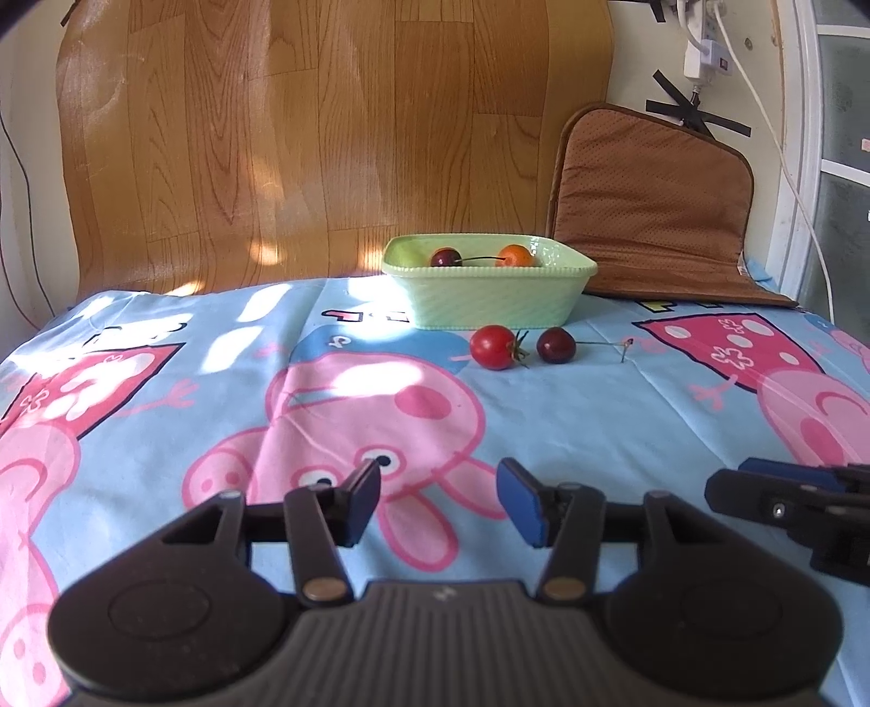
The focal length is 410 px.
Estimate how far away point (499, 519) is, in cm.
15.9
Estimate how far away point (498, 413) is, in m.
0.222
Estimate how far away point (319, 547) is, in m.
0.072
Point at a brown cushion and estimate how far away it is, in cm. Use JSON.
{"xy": [647, 197], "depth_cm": 47.4}
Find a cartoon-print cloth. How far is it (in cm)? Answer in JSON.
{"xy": [140, 406], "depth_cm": 21.9}
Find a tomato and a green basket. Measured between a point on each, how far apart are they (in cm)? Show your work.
Tomato: at (496, 349), depth ≈ 25.0 cm
Green basket: at (472, 295), depth ≈ 29.7 cm
Gap across the image ≈ 4.5 cm
Depth gap = 29.7 − 25.0 = 4.7 cm
Straight-line distance = √(gap across the image² + depth gap²) = √(4.5² + 4.7²) = 6.5 cm
